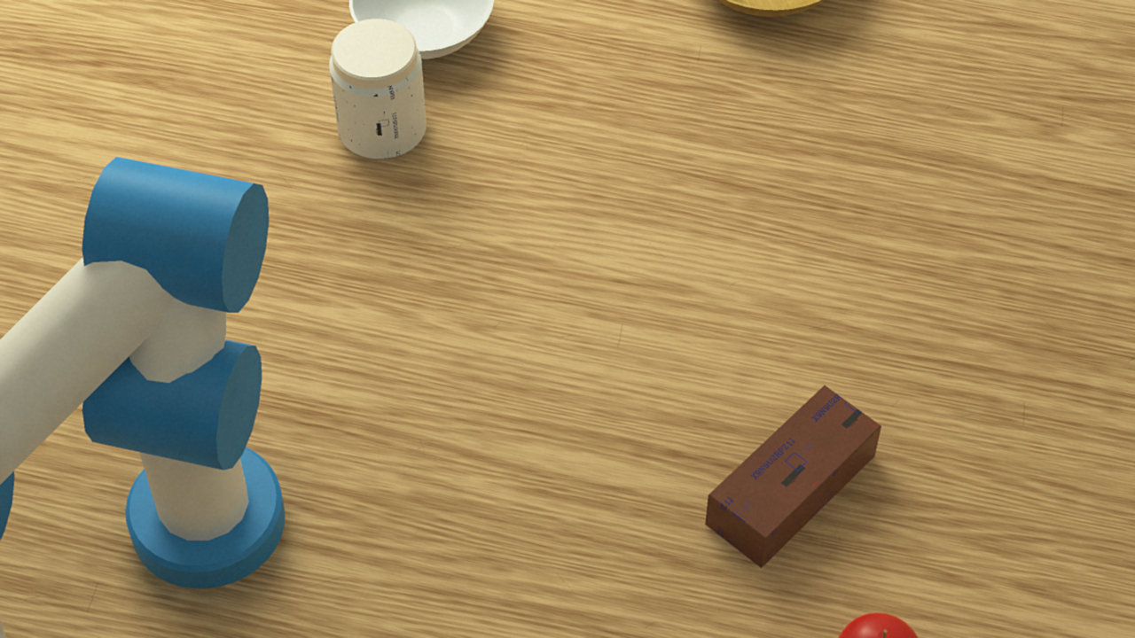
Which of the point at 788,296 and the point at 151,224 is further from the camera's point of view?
the point at 788,296

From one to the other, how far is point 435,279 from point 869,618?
52.5cm

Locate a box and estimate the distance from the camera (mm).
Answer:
(792,476), 1686 mm

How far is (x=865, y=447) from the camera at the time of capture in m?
1.718

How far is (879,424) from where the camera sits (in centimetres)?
171.6

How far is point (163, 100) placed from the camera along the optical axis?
200.3 centimetres

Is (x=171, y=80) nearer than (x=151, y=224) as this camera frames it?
No

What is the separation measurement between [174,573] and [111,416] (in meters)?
0.192

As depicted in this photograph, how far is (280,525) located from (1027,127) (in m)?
0.825

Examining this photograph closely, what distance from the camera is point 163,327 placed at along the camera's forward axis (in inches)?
58.73

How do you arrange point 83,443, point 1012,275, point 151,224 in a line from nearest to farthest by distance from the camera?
point 151,224
point 83,443
point 1012,275

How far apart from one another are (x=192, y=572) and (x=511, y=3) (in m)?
0.726

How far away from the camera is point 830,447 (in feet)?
5.585

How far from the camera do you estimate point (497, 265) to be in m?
1.880

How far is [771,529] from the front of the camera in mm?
1655

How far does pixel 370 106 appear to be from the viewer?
1892mm

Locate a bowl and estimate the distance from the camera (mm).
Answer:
(429, 20), 2064 mm

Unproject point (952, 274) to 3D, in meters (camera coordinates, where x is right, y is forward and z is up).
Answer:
(0.354, 1.875, 0.041)

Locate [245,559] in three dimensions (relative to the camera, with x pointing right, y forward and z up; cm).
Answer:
(-26.2, 165.9, -19.6)
